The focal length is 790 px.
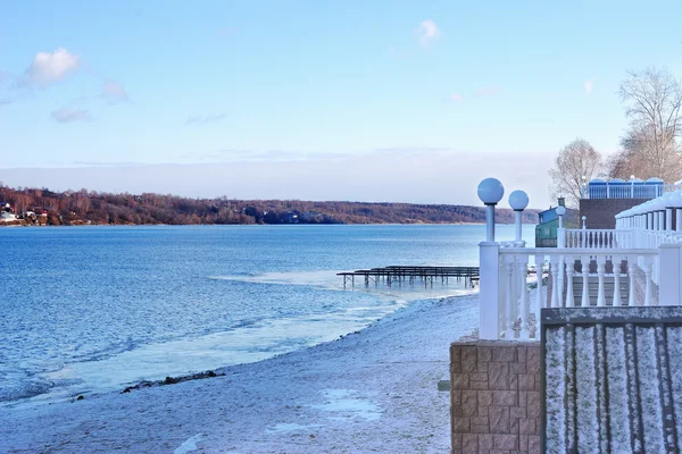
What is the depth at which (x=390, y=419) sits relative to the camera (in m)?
11.9

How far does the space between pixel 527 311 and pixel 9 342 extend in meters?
30.4

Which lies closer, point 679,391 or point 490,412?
point 679,391

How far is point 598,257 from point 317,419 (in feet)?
22.6

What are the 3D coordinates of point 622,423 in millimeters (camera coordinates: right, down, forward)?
(769, 539, 2172)

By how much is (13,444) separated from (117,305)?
35102mm

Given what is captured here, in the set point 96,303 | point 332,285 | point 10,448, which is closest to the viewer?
point 10,448

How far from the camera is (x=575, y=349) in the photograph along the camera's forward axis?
2.25 metres

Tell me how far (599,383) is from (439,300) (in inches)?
1676

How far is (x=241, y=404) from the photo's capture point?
1459cm

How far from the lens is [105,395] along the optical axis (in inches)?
747

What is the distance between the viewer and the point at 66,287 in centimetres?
6131

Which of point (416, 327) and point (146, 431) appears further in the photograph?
point (416, 327)

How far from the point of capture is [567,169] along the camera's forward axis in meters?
76.6

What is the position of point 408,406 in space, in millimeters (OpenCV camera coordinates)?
(1090, 2903, 12805)

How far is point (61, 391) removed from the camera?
827 inches

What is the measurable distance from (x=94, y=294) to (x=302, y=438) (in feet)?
155

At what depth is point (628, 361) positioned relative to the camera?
86.7 inches

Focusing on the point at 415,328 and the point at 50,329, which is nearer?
the point at 415,328

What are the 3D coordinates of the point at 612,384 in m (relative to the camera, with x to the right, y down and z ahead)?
(0.75, 0.43, 2.20)

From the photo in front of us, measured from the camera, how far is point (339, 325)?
34.5m

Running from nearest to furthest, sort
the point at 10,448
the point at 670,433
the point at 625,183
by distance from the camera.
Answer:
the point at 670,433 → the point at 10,448 → the point at 625,183

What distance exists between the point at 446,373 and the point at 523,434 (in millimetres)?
10529
